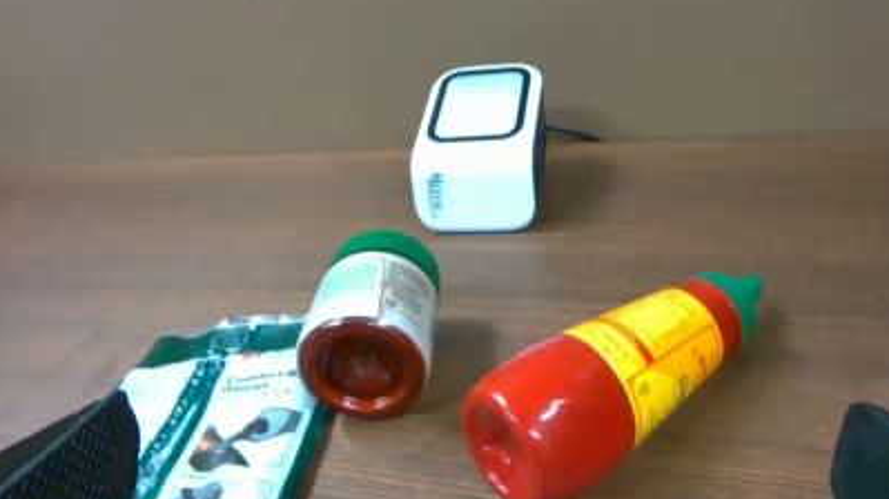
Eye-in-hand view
(1) Suppose something hits the green packet seen at <232, 419> on the side next to the bottle seen at <564, 408>. Does the green packet seen at <232, 419> move left or right in the image?
1) left
2) right
Solution: 1) left
(2) Suppose the bottle seen at <564, 408> and the green packet seen at <232, 419> swapped spots. In the image, which side of the bottle seen at <564, 408> would the green packet seen at <232, 419> then be on: left or right?
1) right
2) left
Solution: 1) right
